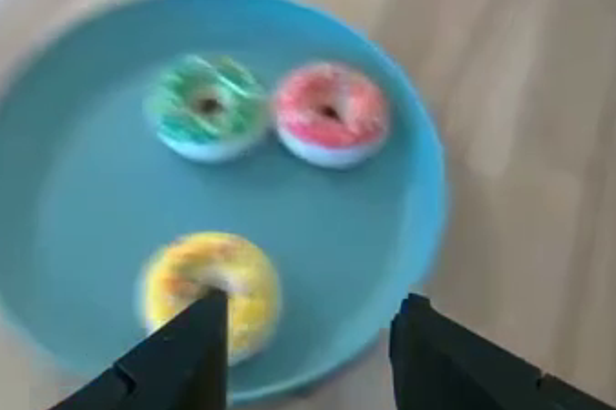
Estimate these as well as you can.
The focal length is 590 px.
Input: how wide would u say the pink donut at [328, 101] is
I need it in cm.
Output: 4.7
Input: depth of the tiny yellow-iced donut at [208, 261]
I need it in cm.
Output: 21.5
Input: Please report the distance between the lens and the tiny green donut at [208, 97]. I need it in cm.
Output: 25.4
